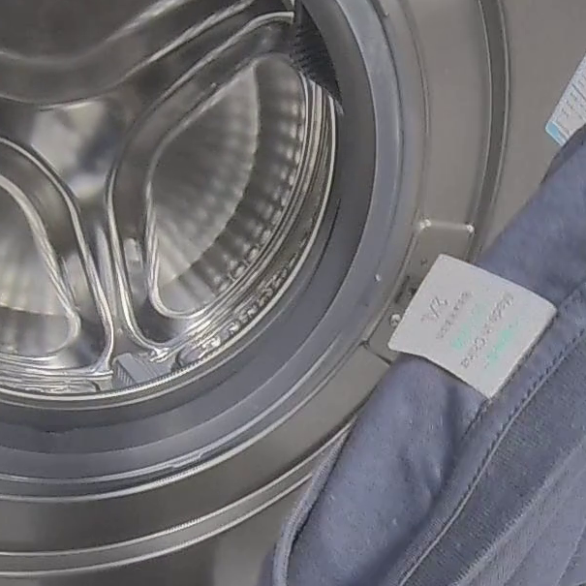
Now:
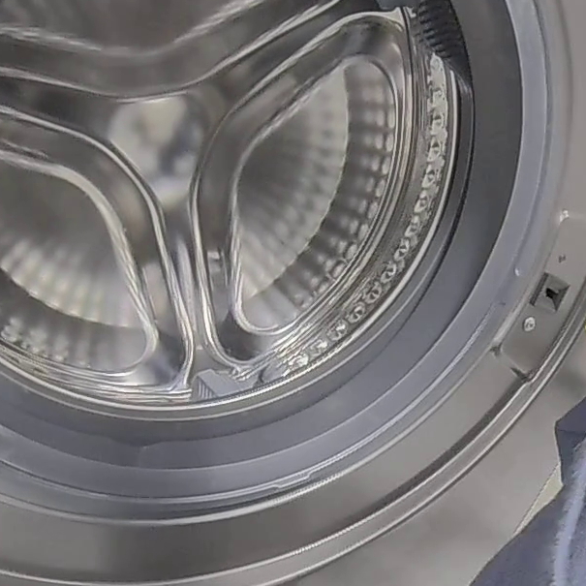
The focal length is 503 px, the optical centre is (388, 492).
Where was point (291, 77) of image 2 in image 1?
[197, 82]
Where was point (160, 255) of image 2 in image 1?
[79, 248]
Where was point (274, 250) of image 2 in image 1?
[192, 235]
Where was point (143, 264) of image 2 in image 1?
[64, 255]
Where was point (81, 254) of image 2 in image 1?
[7, 244]
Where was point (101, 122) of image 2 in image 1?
[23, 124]
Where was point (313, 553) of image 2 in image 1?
[228, 514]
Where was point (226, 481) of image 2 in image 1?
[142, 459]
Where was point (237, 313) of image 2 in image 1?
[154, 298]
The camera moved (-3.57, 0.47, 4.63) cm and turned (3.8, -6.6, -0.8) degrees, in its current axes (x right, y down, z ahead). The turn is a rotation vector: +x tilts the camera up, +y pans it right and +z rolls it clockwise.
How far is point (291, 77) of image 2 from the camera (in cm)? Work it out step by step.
Same point in image 1: (197, 82)
Lens distortion: too large to triangulate
Depth ≈ 36.3 cm
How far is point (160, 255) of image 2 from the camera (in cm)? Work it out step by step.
Same point in image 1: (79, 248)
Lens distortion: too large to triangulate
Depth ≈ 40.6 cm
